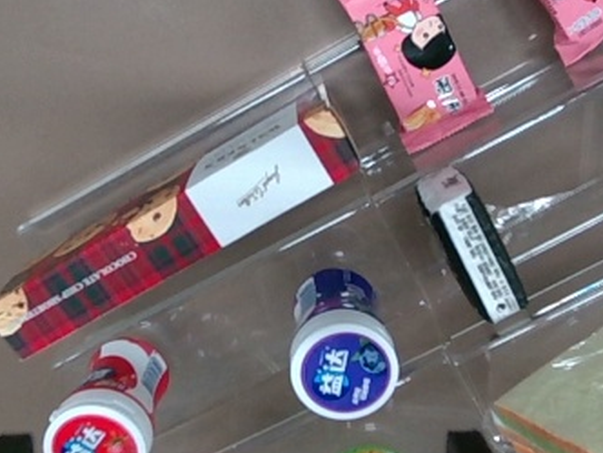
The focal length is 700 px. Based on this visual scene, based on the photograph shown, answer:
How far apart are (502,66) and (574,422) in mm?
247

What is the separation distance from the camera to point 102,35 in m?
0.470

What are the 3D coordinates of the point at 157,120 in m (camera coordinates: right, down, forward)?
(-0.101, -0.074, 0.487)

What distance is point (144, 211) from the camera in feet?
1.308

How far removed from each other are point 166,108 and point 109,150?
2.01 inches

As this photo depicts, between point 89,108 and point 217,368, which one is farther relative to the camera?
point 217,368

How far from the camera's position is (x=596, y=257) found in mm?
511

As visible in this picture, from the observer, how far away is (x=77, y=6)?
464mm

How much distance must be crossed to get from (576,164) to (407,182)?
14.3 centimetres

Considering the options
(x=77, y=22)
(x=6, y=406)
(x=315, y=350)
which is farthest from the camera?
(x=6, y=406)

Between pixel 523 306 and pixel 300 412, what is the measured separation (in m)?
0.218

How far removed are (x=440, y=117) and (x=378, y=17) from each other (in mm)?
71

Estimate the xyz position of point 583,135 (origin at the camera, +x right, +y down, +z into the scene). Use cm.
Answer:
(19.6, -6.3, 48.5)

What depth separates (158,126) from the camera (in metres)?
0.487

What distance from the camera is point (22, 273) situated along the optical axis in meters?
0.449

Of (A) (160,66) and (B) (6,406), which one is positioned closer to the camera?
(A) (160,66)

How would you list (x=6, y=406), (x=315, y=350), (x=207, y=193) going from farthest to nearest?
1. (x=6, y=406)
2. (x=207, y=193)
3. (x=315, y=350)

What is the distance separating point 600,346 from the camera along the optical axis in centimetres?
35.4

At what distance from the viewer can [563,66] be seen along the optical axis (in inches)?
18.32

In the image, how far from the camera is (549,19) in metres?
0.462

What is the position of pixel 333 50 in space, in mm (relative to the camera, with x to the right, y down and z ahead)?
(21, -120, 470)

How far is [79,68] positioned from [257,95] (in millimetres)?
124

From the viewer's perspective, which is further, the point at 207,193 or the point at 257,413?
the point at 257,413
